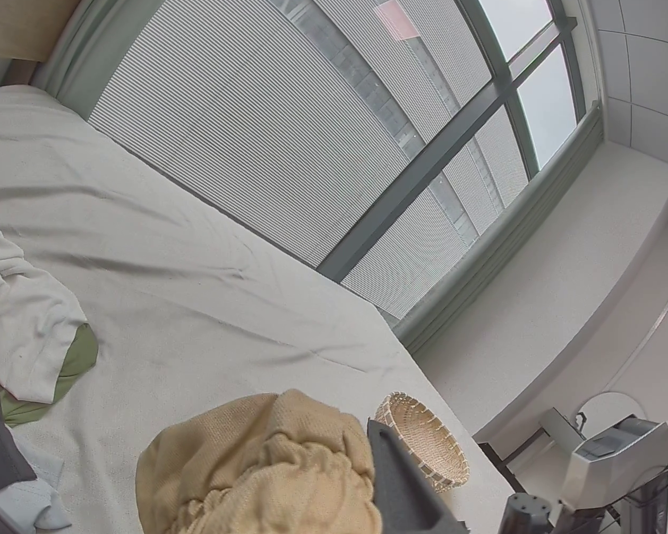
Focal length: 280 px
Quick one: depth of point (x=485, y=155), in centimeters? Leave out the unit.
149

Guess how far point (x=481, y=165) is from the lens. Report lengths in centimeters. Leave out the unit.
152

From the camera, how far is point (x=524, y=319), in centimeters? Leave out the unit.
165

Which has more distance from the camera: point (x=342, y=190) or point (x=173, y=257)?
point (x=342, y=190)

